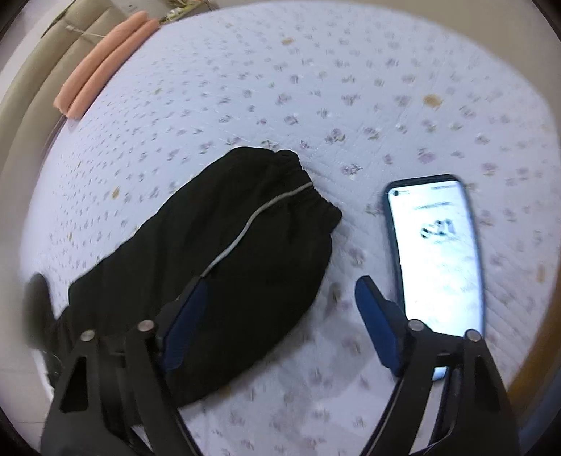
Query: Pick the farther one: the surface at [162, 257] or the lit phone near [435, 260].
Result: The surface at [162, 257].
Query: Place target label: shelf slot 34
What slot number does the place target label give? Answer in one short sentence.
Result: The label gives slot 34.
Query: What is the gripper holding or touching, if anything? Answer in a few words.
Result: Possibly the black cloth item
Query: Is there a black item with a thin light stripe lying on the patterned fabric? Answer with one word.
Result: Yes
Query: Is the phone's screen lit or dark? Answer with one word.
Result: Lit
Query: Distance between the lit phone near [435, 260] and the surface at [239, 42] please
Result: ~44.1 centimetres.
